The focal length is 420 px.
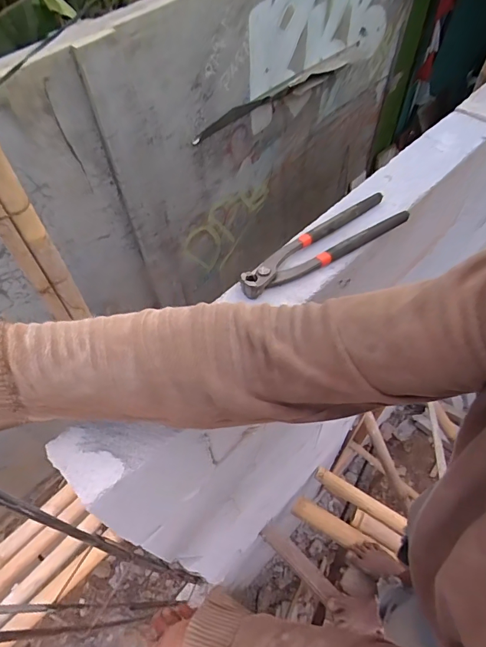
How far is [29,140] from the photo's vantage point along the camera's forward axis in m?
1.782

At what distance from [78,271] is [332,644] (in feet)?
7.538

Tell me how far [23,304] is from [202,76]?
5.208 feet

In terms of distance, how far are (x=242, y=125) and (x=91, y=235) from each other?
116.5 centimetres

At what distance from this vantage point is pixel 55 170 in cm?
193.4

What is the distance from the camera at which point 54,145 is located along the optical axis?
1871mm

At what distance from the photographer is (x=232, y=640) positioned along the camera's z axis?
0.483 m

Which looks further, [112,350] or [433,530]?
[433,530]

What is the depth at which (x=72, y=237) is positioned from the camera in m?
2.231

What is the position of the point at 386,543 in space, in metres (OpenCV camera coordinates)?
(0.448, 0.687, 1.303)

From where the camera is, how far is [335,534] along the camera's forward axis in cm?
133.0

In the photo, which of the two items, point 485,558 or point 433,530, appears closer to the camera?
point 485,558

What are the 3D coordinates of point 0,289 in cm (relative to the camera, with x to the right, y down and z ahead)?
(-121.6, -17.3, 209.7)

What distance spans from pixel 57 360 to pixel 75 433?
0.102 m

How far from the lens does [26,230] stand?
90.4 centimetres

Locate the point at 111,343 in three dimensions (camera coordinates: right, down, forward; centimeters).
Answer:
(-9.8, 1.5, 31.2)

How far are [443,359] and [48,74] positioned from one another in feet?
6.510

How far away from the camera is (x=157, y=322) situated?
0.320 metres

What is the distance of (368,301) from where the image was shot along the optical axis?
305mm

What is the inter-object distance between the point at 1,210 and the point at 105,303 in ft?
5.851

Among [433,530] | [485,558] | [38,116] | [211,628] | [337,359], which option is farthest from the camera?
[38,116]

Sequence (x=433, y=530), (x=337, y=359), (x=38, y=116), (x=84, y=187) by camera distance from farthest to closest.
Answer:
(x=84, y=187)
(x=38, y=116)
(x=433, y=530)
(x=337, y=359)
